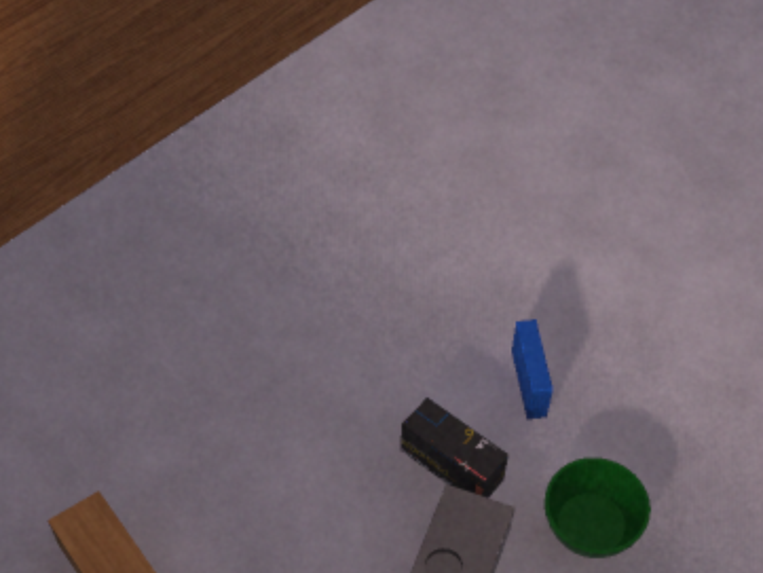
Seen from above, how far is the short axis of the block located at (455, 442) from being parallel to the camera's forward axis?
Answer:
~40°.
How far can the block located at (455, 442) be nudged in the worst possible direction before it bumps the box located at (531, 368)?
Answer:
~4.9cm.
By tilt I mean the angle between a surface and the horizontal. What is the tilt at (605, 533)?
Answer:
~1°.
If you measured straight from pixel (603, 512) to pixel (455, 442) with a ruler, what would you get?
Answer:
~11.3cm.
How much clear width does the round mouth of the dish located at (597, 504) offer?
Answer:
~6.5cm.
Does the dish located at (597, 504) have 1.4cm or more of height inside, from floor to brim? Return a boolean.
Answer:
True
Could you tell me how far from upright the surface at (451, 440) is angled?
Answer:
~89°.
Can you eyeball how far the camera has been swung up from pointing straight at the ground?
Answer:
~36°.
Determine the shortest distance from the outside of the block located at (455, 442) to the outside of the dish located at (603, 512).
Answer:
~3.2cm.
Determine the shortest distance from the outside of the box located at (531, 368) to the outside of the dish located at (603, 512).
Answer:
~5.2cm.
